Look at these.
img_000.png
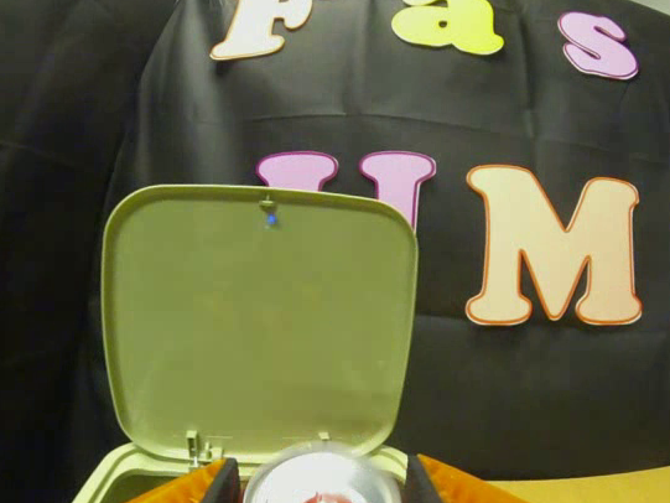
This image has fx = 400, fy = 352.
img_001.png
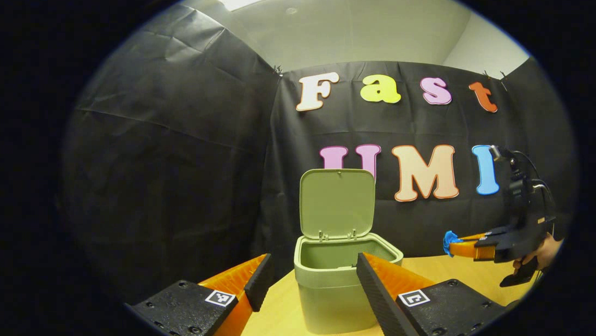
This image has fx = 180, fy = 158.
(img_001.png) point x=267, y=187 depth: 37.2 inches
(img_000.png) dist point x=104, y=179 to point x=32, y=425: 21.0 inches
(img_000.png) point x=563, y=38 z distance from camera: 23.4 inches
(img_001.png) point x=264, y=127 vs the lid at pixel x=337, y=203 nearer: The lid at pixel x=337, y=203
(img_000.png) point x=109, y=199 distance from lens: 26.6 inches
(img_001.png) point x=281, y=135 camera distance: 39.3 inches
